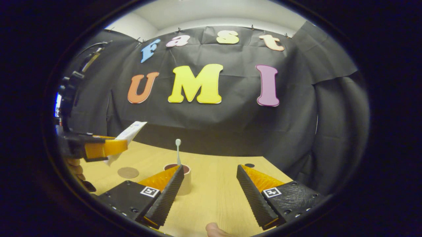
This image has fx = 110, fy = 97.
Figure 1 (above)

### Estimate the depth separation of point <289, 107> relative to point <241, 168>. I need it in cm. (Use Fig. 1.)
41.9 cm

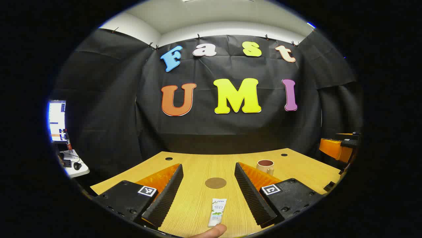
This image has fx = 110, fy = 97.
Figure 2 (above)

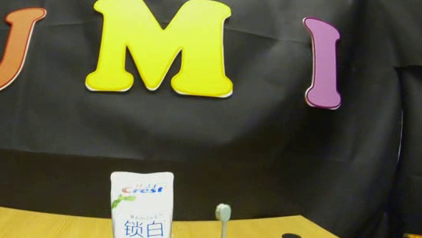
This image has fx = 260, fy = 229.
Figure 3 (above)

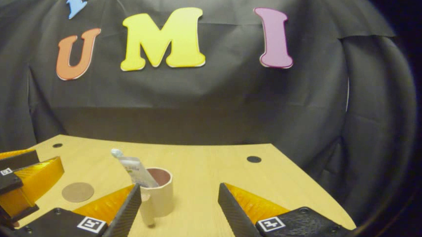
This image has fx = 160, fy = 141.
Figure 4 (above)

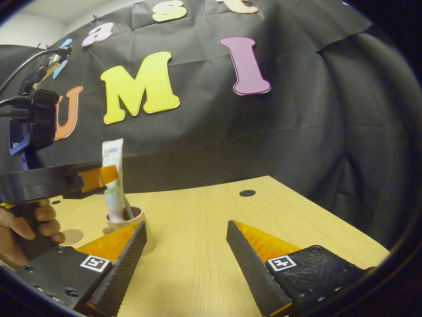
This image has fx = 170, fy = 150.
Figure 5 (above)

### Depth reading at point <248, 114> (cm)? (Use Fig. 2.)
70.6 cm

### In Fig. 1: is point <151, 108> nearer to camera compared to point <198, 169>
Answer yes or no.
no

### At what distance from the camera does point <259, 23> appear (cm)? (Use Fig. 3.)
64.7 cm

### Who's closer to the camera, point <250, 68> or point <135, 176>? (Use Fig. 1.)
point <135, 176>

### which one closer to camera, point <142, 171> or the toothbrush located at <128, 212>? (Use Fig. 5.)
the toothbrush located at <128, 212>

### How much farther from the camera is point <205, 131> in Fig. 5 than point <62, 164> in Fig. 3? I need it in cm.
12.9 cm

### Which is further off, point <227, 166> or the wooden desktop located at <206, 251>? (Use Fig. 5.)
point <227, 166>

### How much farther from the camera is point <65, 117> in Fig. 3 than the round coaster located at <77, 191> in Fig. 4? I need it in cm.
23.5 cm

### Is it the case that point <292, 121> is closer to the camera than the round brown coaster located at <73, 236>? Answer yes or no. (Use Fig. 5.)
no

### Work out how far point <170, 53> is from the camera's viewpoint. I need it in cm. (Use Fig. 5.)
56.0 cm

